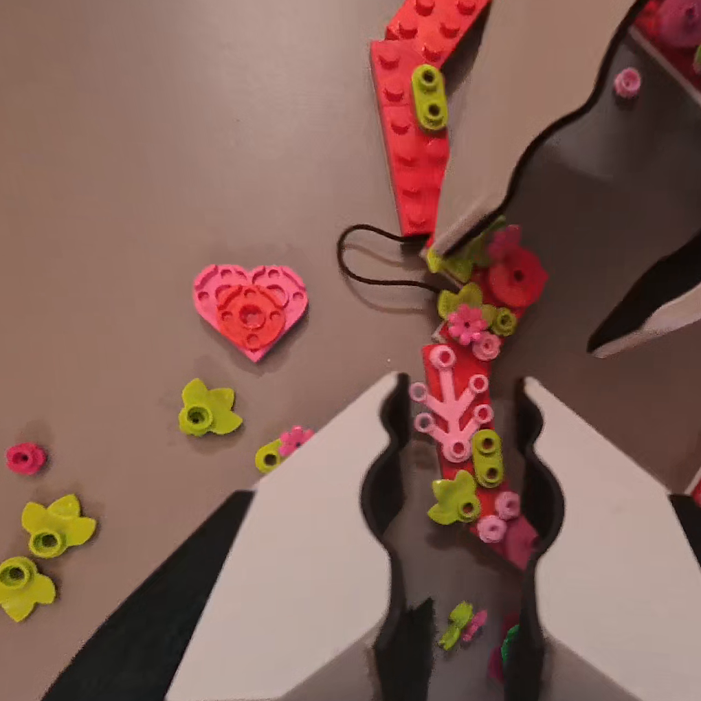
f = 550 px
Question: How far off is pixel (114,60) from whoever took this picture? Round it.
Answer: About 16 cm from the camera.

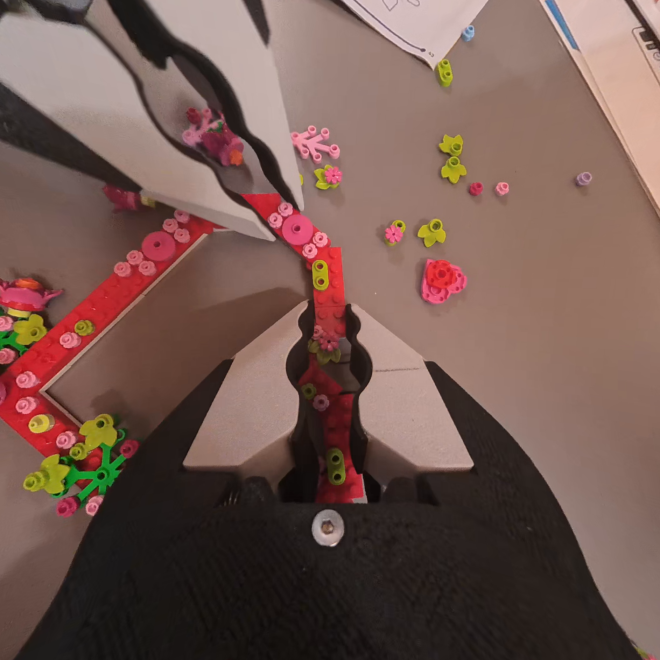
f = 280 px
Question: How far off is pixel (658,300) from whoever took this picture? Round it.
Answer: About 17 cm from the camera.

